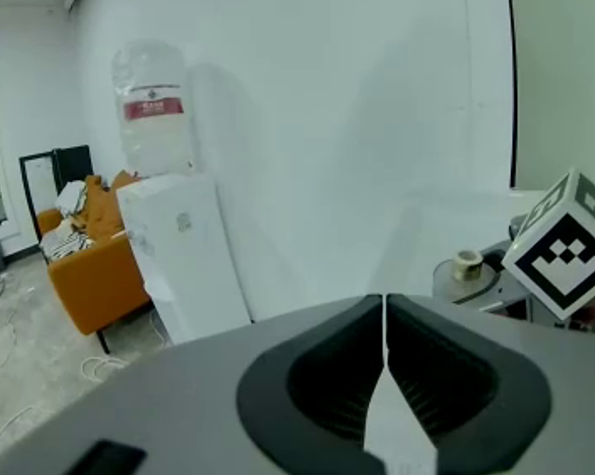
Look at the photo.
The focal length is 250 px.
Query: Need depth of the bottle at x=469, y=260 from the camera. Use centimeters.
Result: 21 centimeters.
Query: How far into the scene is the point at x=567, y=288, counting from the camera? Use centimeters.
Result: 11 centimeters.
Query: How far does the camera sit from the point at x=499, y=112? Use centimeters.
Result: 37 centimeters.
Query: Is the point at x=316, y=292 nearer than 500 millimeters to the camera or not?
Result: No.
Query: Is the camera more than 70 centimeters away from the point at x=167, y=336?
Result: Yes.
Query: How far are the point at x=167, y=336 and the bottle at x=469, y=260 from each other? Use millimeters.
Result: 1378 millimeters.
